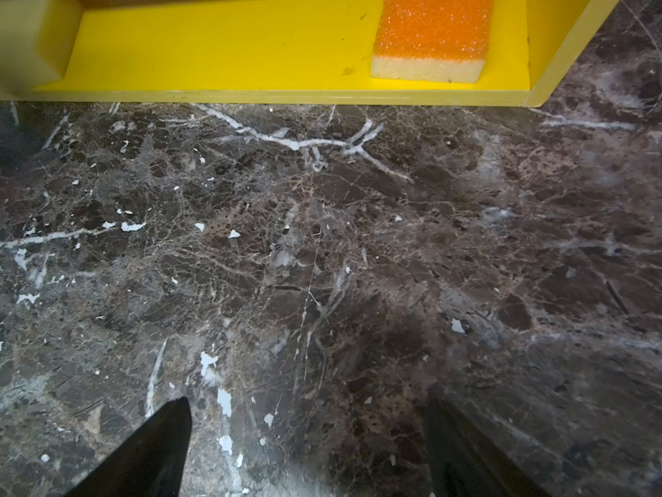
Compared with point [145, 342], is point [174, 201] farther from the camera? yep
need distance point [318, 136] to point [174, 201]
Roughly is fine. 5 inches
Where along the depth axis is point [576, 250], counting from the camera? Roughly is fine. 7 inches
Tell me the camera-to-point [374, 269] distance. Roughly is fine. 7 inches
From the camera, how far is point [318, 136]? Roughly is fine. 8 inches
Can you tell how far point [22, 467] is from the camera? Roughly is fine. 6 inches
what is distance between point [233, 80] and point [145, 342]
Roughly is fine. 8 inches
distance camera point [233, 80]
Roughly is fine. 9 inches
